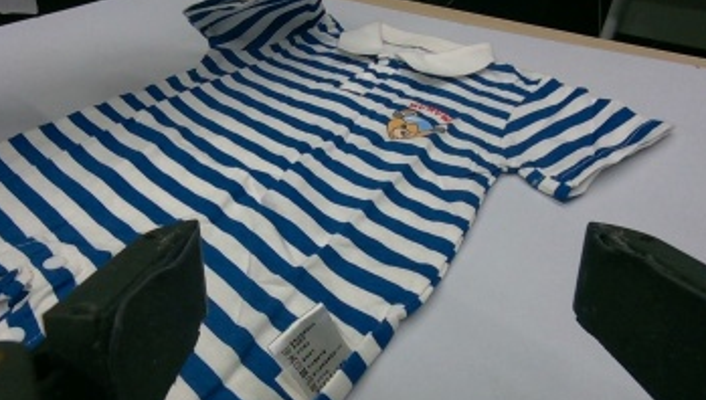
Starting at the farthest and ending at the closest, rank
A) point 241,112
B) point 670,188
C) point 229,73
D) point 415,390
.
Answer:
point 229,73 → point 241,112 → point 670,188 → point 415,390

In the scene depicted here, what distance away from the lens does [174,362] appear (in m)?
0.077

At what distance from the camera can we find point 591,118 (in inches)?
11.56

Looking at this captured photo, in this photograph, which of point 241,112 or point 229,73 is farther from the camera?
point 229,73

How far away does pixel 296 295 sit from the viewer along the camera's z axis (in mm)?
189

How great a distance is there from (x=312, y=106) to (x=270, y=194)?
102 millimetres

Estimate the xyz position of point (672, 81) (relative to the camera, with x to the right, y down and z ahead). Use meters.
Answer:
(0.243, -0.090, 0.336)

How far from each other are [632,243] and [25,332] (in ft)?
0.690

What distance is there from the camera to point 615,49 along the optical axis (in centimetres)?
44.4

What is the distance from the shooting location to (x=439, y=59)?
1.155 ft

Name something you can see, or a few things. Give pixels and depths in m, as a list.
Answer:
- small white care label (314, 356): 0.152 m

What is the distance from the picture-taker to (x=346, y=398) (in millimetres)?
155

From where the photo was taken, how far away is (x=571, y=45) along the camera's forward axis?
1.292ft

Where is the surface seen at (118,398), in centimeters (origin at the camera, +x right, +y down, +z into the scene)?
(-3.3, 2.8, 6.0)

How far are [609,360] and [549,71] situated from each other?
0.849ft

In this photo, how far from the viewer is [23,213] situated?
236mm

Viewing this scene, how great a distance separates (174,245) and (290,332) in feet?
0.254

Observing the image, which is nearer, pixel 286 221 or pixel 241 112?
pixel 286 221
